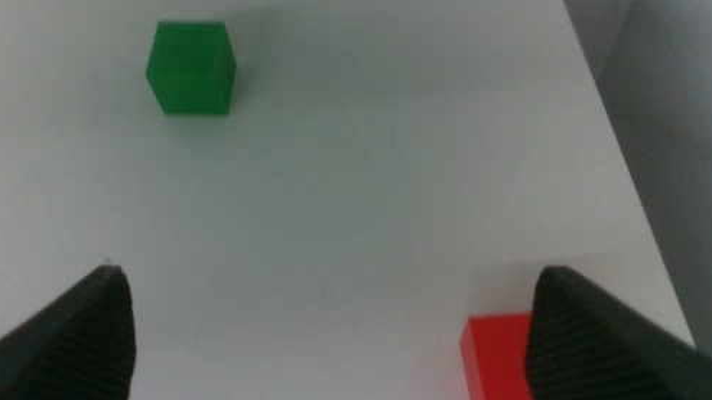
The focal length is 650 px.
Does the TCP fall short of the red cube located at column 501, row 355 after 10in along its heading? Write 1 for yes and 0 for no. 0
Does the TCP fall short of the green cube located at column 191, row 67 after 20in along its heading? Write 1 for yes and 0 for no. 0
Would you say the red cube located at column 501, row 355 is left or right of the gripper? right
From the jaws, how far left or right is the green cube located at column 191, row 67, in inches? left by 3.2in
